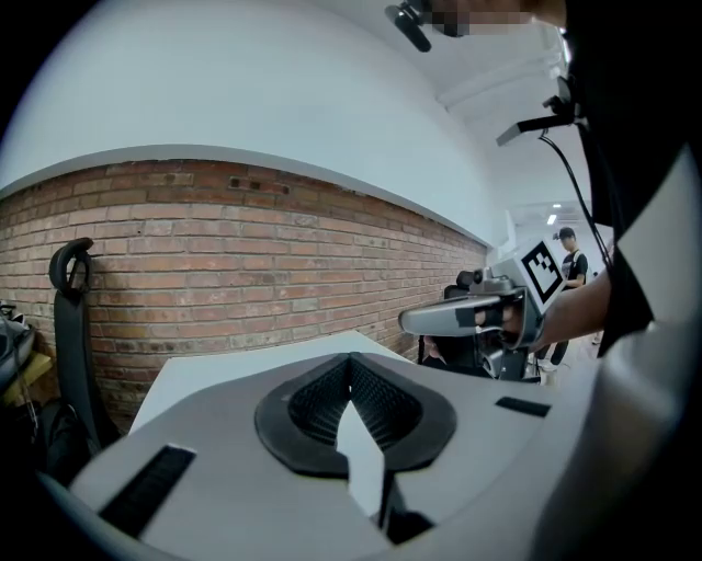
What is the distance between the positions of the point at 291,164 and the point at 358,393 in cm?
63.9

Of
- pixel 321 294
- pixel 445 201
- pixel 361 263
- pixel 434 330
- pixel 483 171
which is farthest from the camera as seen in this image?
pixel 483 171

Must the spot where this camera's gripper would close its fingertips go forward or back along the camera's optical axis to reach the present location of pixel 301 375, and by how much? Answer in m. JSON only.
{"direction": "back", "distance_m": 0.032}

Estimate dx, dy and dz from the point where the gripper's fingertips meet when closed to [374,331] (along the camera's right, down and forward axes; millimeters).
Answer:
(122, 244, 792)

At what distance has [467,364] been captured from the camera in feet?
0.537

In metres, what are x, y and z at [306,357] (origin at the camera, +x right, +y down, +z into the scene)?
(-0.162, 0.285, 0.551)

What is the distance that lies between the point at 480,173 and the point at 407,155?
5.887 feet

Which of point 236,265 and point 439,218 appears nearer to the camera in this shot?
point 236,265

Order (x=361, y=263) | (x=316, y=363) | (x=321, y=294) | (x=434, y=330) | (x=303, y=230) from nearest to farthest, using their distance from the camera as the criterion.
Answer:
(x=316, y=363)
(x=434, y=330)
(x=303, y=230)
(x=321, y=294)
(x=361, y=263)

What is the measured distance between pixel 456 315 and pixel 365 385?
10.2cm

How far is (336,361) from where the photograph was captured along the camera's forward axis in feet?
0.312

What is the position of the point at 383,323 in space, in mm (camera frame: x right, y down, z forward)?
(186, 264, 939)

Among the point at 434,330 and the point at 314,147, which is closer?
the point at 434,330

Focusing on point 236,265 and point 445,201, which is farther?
point 445,201

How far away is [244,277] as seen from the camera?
1.713 ft

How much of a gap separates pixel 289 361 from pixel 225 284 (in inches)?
13.54

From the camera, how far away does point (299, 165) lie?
0.494m

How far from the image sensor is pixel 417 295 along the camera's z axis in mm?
1119

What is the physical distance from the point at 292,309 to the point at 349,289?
0.913ft

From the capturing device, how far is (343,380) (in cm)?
9.5

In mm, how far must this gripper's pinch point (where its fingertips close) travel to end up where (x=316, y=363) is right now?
34

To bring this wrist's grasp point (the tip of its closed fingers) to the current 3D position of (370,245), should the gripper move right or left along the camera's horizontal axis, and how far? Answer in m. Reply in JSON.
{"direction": "right", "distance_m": 0.087}

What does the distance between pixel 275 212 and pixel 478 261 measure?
8.406ft

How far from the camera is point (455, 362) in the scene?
17.1 centimetres

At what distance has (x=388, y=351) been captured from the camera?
0.614 metres

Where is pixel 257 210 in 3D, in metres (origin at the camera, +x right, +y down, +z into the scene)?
(-0.339, -0.245, 0.525)

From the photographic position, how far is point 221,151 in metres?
0.345
